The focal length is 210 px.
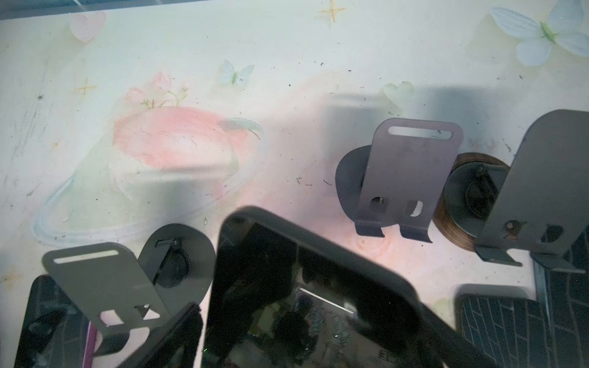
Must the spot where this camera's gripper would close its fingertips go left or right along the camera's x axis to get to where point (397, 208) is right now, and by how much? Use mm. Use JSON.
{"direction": "right", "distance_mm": 79}

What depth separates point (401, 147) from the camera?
143mm

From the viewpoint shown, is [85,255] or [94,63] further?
[94,63]

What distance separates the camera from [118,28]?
0.28 meters

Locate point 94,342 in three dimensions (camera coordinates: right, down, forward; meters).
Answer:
(-0.205, 0.140, 0.206)

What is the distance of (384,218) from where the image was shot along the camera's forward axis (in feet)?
0.56

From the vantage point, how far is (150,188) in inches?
9.26

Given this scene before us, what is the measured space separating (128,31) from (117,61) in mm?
45

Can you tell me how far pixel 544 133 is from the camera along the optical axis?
0.13m

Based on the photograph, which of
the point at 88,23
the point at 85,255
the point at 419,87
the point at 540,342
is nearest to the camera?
the point at 85,255

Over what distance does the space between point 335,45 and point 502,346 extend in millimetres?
332

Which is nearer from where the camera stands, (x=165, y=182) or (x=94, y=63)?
(x=165, y=182)

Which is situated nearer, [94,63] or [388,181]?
[388,181]

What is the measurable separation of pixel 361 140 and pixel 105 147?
303 millimetres

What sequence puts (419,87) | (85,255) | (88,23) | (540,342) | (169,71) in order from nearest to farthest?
1. (85,255)
2. (540,342)
3. (419,87)
4. (169,71)
5. (88,23)

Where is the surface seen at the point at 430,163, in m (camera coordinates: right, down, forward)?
(0.092, -0.019, 0.146)

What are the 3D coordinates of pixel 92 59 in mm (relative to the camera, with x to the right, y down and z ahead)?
(-275, -165, 276)

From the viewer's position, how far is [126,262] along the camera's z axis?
137 mm

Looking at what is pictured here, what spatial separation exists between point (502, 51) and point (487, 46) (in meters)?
0.02

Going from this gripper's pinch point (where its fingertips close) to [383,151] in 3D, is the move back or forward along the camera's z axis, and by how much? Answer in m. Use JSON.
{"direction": "forward", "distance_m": 0.050}

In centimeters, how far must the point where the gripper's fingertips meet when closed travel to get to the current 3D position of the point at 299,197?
13.6

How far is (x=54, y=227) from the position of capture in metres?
0.23

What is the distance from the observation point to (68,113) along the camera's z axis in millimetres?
261

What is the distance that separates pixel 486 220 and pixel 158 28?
1.371 ft

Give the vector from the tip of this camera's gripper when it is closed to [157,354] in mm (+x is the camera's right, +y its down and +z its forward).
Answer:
(-45, -2, -28)

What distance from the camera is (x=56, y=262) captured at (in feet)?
0.44

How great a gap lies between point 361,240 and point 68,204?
33.0cm
